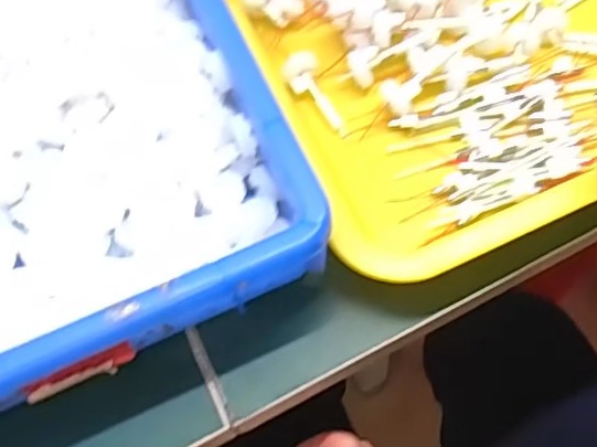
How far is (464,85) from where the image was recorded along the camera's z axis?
0.342 metres

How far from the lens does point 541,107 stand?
1.087 ft

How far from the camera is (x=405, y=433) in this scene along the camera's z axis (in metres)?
0.935

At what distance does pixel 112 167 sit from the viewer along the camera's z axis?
321mm

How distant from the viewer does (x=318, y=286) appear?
0.315 meters

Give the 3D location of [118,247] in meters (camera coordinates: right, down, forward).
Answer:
(-0.082, 0.011, 0.312)

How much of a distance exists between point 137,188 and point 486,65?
0.199 meters

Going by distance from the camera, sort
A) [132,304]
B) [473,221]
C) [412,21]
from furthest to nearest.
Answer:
1. [412,21]
2. [473,221]
3. [132,304]

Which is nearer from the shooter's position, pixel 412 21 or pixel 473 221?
pixel 473 221

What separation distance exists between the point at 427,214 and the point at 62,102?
0.628 feet

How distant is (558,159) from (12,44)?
0.287 meters

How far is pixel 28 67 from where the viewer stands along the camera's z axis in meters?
0.338

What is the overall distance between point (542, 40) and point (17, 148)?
11.34 inches

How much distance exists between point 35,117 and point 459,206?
216 mm

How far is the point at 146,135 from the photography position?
325 mm

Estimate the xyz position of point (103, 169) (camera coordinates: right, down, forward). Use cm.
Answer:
(-9.2, -2.7, 32.1)

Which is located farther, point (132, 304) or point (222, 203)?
point (222, 203)

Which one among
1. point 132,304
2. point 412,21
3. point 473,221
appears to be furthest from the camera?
point 412,21

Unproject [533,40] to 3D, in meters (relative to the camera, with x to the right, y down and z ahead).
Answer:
(0.137, -0.106, 0.350)

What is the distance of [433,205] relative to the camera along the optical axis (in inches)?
12.39

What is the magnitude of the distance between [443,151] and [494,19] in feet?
0.310

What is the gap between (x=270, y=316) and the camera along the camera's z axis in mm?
312
